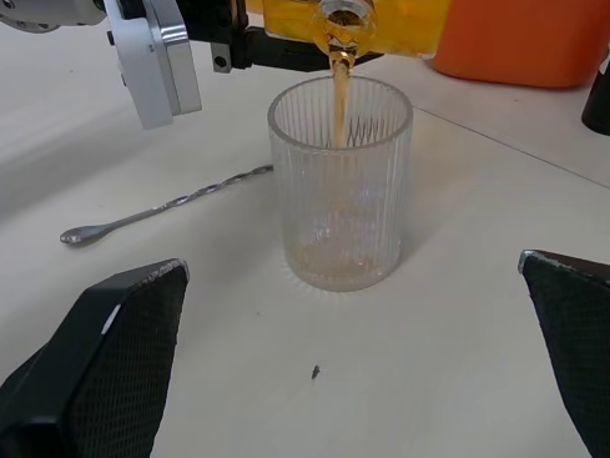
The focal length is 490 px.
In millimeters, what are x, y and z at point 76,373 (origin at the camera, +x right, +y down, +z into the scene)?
(-29, 18, 61)

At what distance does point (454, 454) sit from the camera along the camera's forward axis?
20.3 cm

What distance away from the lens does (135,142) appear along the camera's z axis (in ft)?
1.27

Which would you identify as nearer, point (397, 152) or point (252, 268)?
point (397, 152)

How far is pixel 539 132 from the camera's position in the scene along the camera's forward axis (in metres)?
0.37

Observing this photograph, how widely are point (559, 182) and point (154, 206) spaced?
0.27m

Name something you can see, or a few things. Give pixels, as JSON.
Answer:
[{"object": "glass", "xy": [339, 189]}]

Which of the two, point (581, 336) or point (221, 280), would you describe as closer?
point (581, 336)

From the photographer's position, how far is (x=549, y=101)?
39.9 cm

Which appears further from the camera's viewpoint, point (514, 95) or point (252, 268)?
point (514, 95)

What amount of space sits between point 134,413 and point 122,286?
2.0 cm

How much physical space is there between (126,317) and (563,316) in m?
0.07

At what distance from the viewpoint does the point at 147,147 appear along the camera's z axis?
38.1 cm

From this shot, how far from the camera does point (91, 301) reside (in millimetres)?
74

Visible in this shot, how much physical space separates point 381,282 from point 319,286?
0.113 ft

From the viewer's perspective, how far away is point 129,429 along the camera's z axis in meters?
0.07

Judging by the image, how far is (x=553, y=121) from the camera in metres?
0.38

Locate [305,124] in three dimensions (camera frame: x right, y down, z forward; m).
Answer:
(0.000, -0.054, 0.253)
